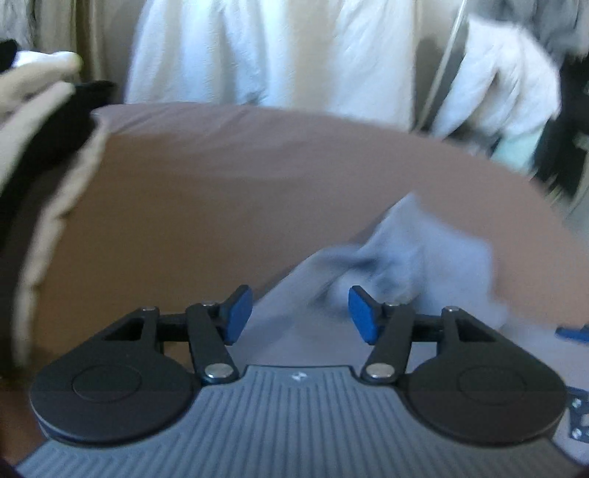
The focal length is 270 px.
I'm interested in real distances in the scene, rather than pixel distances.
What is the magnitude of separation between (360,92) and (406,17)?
0.310m

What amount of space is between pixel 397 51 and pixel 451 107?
13.93 inches

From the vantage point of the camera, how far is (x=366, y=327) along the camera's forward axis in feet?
0.358

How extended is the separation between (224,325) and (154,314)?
2.7 centimetres

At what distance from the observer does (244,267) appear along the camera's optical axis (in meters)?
0.223

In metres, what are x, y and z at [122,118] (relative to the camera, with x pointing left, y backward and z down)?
(0.300, -0.365, -0.200)

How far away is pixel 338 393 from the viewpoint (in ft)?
0.179

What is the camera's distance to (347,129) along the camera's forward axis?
0.422m

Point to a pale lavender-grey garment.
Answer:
(416, 254)

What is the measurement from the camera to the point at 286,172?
31.7cm

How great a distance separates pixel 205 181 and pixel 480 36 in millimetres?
1046

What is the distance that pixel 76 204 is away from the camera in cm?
23.1

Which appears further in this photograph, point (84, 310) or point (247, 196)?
point (247, 196)

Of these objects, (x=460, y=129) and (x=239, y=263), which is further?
(x=460, y=129)

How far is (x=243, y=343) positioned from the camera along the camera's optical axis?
172 mm

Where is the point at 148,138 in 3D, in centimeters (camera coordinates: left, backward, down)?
(21.3, -33.1, -13.9)

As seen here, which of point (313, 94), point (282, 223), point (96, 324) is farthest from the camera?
point (313, 94)

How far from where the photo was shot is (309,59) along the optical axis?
0.625 m
